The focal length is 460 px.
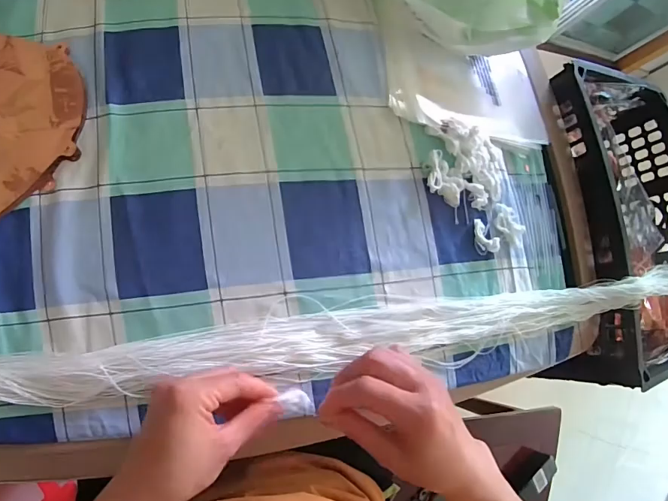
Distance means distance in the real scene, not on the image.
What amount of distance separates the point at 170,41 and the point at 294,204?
0.203 m

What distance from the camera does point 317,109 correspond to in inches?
17.20

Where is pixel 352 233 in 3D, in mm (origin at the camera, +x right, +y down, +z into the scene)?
(17, -16, 427)

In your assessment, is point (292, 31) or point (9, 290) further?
point (292, 31)

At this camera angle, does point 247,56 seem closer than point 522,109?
Yes

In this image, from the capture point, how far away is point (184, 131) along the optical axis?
15.22 inches

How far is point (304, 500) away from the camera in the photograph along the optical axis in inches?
14.78

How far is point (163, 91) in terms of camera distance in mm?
386

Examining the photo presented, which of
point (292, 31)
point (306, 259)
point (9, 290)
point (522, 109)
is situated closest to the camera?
point (9, 290)

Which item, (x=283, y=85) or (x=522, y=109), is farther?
(x=522, y=109)

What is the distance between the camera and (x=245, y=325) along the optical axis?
372mm

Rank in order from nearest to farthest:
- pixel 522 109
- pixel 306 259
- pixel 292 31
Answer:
pixel 306 259
pixel 292 31
pixel 522 109

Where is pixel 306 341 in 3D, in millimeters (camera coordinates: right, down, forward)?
(-23, 77, 386)

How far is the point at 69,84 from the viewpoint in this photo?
34.2cm

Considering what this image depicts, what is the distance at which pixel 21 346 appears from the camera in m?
0.303

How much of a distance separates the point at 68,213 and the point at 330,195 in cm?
23.2

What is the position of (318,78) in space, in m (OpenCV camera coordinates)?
(-0.009, -0.174, 0.447)

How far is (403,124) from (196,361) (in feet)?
1.032

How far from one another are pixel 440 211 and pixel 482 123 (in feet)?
0.433

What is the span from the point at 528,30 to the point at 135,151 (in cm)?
46.7

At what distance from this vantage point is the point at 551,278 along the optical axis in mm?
515

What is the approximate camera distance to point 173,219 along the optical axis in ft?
1.224

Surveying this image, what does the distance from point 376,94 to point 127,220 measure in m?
0.279
